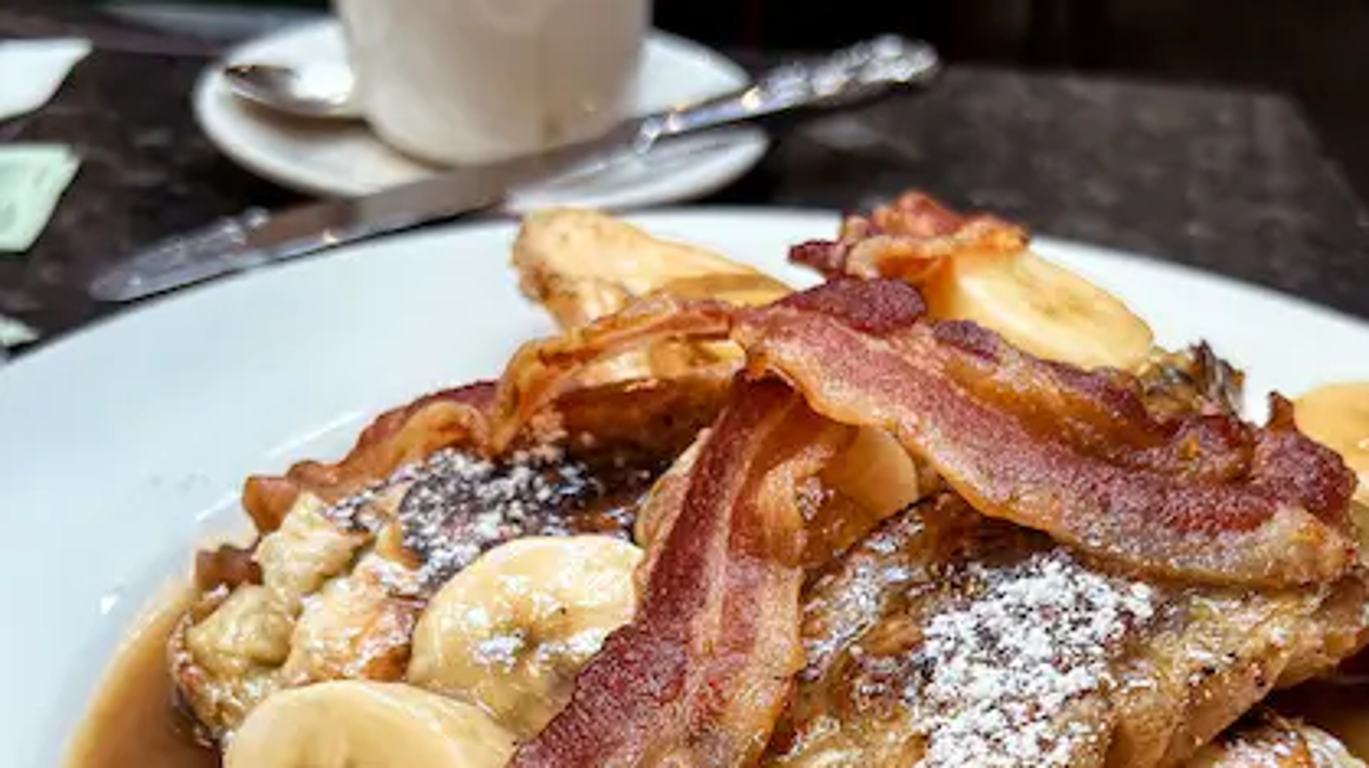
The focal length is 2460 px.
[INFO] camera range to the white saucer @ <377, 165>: 62.9 centimeters
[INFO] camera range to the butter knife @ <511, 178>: 60.4 centimeters
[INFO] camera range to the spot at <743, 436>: 43.2 centimeters
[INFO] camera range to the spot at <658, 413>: 46.7 centimeters
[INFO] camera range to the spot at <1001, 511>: 41.9 centimeters
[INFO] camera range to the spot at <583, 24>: 61.6 centimeters
